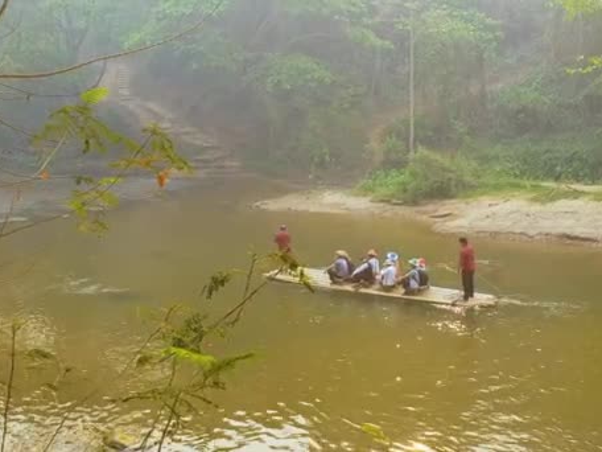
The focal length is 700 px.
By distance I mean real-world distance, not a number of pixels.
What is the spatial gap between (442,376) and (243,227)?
14387 mm

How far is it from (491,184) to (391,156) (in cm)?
653

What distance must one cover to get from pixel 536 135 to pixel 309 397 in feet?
80.3

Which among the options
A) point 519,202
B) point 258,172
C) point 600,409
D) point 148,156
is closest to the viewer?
point 148,156

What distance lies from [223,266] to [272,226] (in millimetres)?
6057

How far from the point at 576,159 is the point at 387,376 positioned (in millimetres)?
19664

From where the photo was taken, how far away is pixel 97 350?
1259 cm

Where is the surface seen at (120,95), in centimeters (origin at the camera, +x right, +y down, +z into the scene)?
(-1106, -799, 4378)

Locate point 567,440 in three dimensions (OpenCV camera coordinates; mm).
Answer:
(3384, 2730, 8829)

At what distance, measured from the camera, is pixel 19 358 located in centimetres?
1211

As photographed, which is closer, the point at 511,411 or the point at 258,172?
the point at 511,411

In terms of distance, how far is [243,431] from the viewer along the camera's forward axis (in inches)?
366

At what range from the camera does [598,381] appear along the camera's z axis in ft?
35.2

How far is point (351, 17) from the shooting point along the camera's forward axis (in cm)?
3561

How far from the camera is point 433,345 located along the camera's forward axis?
1241 cm

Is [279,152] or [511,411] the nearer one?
[511,411]

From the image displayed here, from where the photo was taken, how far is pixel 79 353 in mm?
12483

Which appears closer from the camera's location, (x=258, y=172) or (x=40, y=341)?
(x=40, y=341)

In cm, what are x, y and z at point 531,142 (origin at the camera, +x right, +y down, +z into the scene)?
(1024, -373, 3092)

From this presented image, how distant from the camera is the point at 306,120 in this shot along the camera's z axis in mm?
36362

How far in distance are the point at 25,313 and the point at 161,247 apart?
7.14 metres

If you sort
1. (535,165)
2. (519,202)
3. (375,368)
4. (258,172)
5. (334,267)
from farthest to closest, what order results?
(258,172) > (535,165) > (519,202) > (334,267) > (375,368)

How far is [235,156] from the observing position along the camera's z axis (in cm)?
3837
